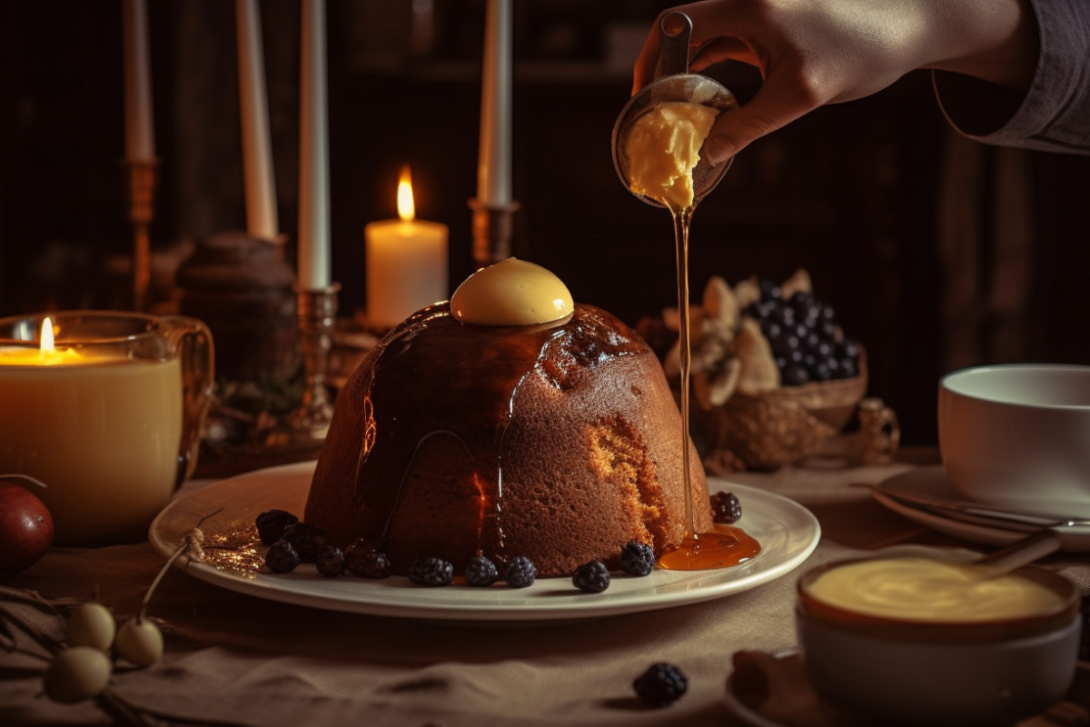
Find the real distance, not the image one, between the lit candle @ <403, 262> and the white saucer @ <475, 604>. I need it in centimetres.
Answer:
Estimated: 44.1 centimetres.
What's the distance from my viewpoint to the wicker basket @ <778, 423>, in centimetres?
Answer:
Roughly 107.7 centimetres.
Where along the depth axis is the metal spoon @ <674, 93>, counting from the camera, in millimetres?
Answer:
892 millimetres.
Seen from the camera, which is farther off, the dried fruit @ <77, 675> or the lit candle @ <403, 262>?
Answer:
Looks like the lit candle.
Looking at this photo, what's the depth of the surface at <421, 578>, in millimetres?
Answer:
About 838 millimetres from the camera.
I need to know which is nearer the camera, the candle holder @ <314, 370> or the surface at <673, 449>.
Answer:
Going with the surface at <673, 449>.
